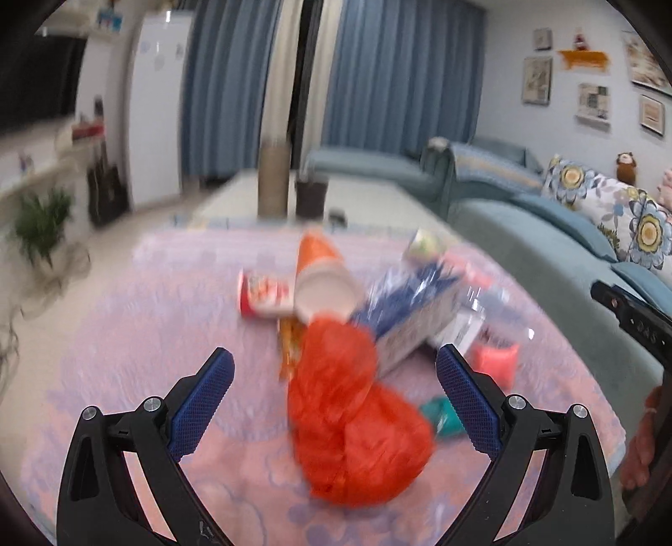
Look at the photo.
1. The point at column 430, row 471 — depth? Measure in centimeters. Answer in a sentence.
The depth of the point at column 430, row 471 is 15.3cm.
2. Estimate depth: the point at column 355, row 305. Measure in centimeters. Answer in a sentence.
The camera's distance to the point at column 355, row 305 comes out to 20.7cm.
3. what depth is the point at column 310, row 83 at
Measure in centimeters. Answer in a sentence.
Measured from the camera, the point at column 310, row 83 is 175.7cm away.
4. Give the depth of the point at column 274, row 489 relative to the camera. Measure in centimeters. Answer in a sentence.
Looking through the camera, the point at column 274, row 489 is about 13.3cm away.
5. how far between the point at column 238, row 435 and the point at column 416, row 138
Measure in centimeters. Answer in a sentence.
The point at column 416, row 138 lies at a distance from the point at column 238, row 435 of about 251.5cm.
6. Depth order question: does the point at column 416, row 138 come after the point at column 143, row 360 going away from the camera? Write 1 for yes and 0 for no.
1
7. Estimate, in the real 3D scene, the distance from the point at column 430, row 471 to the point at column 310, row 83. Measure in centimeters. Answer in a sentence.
The point at column 430, row 471 and the point at column 310, row 83 are 244.4cm apart.
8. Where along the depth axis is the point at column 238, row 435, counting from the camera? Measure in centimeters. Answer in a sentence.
The point at column 238, row 435 lies at roughly 16.5cm from the camera.
